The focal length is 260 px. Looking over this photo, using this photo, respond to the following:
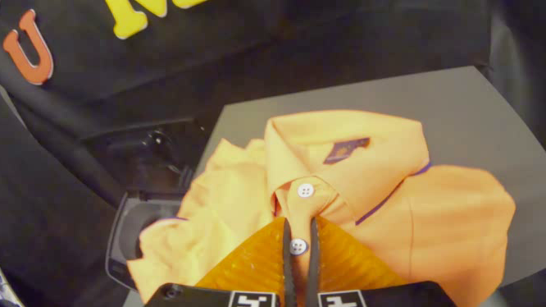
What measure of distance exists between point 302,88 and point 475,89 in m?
0.547

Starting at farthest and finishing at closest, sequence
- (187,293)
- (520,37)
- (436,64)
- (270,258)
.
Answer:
(436,64)
(520,37)
(270,258)
(187,293)

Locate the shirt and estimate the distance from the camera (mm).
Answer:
(345, 201), 141 mm

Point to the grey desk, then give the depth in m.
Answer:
[493,119], 0.191 m

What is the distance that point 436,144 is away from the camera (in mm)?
207

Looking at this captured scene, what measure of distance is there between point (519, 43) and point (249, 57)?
688 millimetres

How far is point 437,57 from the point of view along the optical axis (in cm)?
55.3

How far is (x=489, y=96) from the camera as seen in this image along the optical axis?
20.9 centimetres

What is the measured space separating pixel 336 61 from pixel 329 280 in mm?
672

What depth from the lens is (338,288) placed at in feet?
0.271

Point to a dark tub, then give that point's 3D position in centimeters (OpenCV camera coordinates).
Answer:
(133, 227), at (-35.6, 22.9, 57.8)

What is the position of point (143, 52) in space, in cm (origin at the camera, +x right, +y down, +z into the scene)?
(-37.4, -30.4, 62.5)

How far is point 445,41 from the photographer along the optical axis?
0.506 meters

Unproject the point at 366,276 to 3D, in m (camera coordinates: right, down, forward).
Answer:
(0.034, 0.057, 0.088)

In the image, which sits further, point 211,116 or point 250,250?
point 211,116

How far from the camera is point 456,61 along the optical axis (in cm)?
53.9

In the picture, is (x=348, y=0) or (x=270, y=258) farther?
(x=348, y=0)

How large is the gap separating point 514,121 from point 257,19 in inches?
22.95

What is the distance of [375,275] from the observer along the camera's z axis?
3.45 inches

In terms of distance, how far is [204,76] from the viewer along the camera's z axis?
69.9 cm
